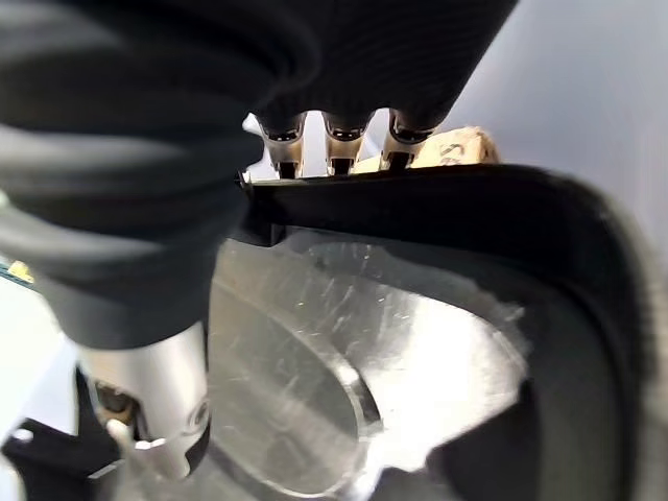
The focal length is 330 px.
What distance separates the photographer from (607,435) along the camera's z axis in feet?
0.25

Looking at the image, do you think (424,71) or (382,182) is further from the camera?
(382,182)

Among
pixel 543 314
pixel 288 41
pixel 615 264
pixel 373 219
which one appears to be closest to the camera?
pixel 288 41

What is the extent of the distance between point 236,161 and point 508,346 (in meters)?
0.10

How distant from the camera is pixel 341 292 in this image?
0.14 m

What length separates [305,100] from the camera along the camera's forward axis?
0.258 ft

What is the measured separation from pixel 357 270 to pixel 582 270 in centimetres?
7.3

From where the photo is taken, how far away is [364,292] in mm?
135

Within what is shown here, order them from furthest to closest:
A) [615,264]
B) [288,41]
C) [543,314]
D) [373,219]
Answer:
[373,219] → [543,314] → [615,264] → [288,41]

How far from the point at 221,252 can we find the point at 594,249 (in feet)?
0.54

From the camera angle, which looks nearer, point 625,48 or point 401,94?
point 401,94

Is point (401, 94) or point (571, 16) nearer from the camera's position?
point (401, 94)

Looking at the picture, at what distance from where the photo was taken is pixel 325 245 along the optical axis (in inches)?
5.85

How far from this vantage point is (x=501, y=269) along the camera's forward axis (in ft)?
0.35

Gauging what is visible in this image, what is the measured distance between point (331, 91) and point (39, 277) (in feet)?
0.22

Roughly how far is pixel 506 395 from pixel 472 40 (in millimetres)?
96

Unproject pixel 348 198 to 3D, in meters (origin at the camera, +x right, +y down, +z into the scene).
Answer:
(0.012, -0.026, 0.126)

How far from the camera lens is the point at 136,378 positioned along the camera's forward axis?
67 millimetres

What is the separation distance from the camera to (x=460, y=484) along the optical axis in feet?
0.34

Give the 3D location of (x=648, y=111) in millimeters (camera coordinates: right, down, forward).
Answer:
(137, -64, 133)

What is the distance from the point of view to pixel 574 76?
15.2 cm

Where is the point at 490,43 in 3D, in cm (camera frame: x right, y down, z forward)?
(3.4, -4.4, 6.5)

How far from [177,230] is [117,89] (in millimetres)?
21
